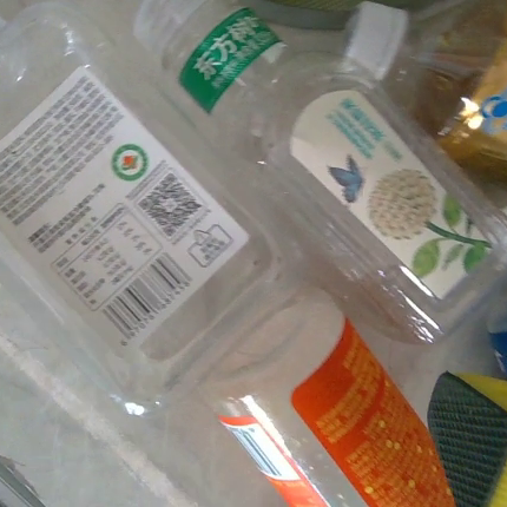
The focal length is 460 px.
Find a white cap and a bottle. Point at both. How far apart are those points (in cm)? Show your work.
White cap: at (376, 28), depth ≈ 17.1 cm
Bottle: at (394, 217), depth ≈ 15.4 cm
Gap in the image plane ≈ 7.1 cm
Depth gap = 17.1 - 15.4 = 1.7 cm
Total distance = sqrt(gap in the image plane^2 + depth gap^2) = sqrt(7.1^2 + 1.7^2) = 7.3 cm
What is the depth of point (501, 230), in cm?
15.7
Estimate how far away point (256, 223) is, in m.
0.165
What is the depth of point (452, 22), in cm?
17.1
